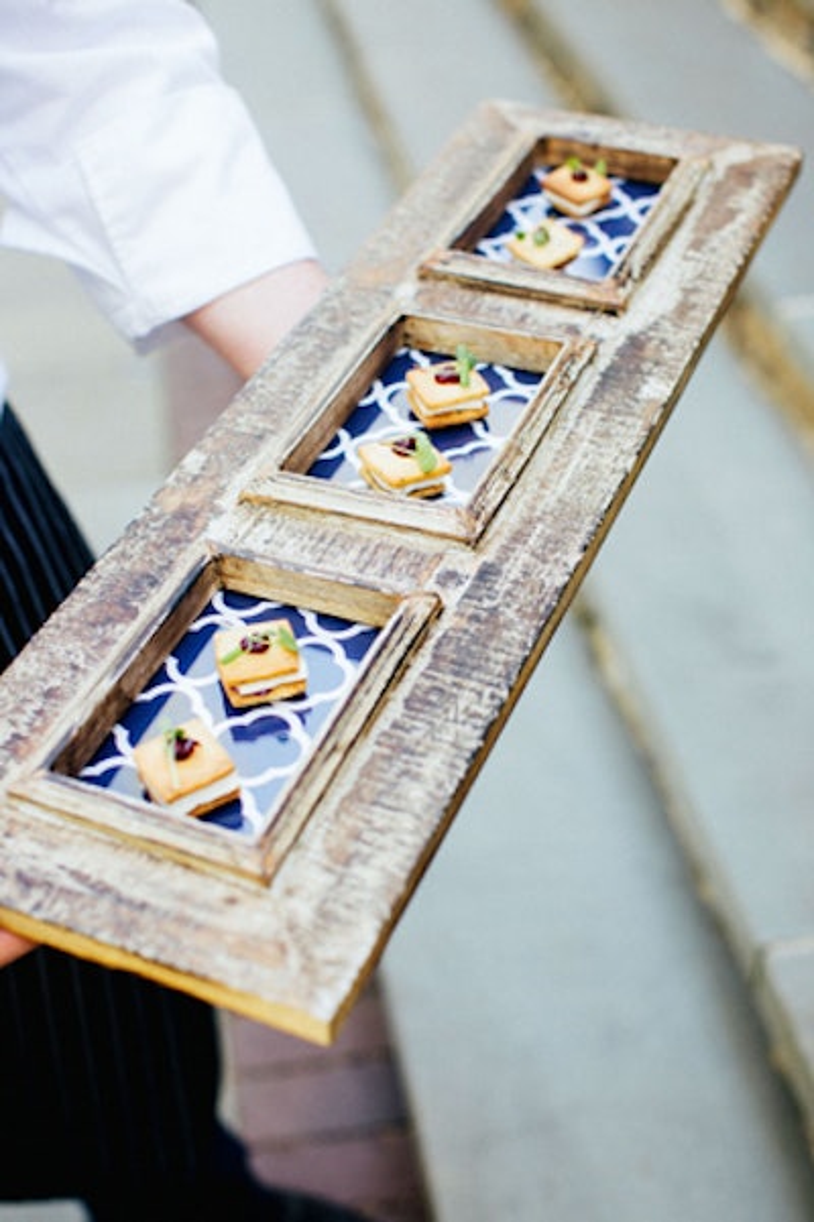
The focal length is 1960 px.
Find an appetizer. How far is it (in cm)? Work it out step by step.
Position in the image: (186, 769)
Opposite edges: (135, 747), (239, 796)
Apparent size = √((239 − 135)² + (796 − 747)²) = 115 px
Physical size ≈ 4.6 cm
Depth = focal length × physical size / apparent size = 1960 × 4.6 / 115 = 78.4 cm
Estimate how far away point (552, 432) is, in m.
0.94
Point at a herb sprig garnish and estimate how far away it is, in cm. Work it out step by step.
Position in the image: (261, 643)
Opposite edges: (222, 655), (294, 635)
Apparent size = √((294 − 222)² + (655 − 635)²) = 75 px
Physical size ≈ 3.2 cm
Depth = focal length × physical size / apparent size = 1960 × 3.2 / 75 = 83.6 cm
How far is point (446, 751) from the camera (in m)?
0.79
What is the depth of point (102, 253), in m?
1.05
